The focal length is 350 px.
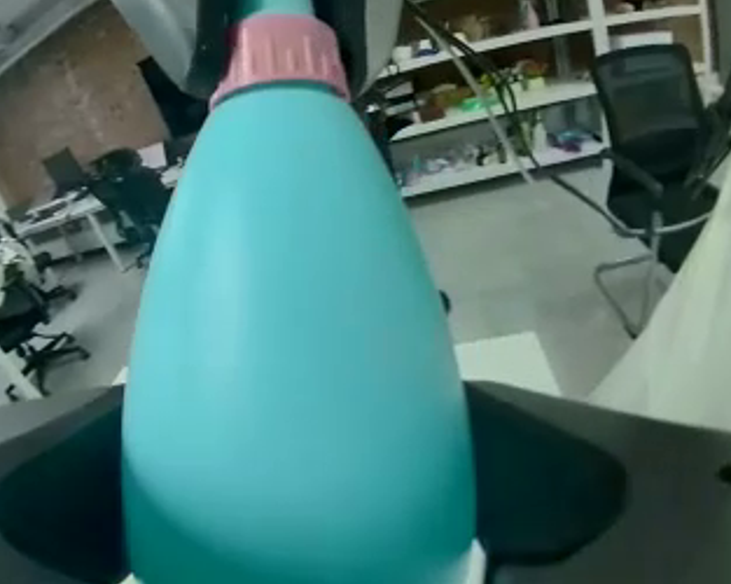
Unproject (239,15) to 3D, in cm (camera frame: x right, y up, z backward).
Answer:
(-2.5, 5.8, -5.6)

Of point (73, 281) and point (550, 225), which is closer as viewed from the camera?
point (550, 225)

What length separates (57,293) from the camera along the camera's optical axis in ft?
9.206

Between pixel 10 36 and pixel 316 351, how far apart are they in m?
5.089

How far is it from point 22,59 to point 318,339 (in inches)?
196.95

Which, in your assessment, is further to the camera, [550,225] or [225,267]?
[550,225]

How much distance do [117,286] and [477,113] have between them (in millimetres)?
3416

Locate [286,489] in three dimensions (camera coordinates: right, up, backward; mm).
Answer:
(-13, -37, -63)

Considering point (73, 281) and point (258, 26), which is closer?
point (258, 26)

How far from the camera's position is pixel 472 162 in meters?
2.594

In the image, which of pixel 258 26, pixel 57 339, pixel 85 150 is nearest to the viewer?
pixel 258 26

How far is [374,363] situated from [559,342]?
176.2 centimetres

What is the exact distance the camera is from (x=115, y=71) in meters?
2.448

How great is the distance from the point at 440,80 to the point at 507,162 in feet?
2.735

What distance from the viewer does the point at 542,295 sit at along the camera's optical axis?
1807 mm

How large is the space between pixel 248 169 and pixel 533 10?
318.0 cm

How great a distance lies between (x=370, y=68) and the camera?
2.91 inches

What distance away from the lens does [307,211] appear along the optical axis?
0.227 ft

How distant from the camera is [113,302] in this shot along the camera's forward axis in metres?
2.625

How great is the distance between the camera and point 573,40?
227.8cm

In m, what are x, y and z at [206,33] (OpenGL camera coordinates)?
(-0.028, 0.047, -0.049)

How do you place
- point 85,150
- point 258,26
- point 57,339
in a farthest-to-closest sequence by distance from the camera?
1. point 85,150
2. point 57,339
3. point 258,26

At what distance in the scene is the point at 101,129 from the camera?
2.788 meters
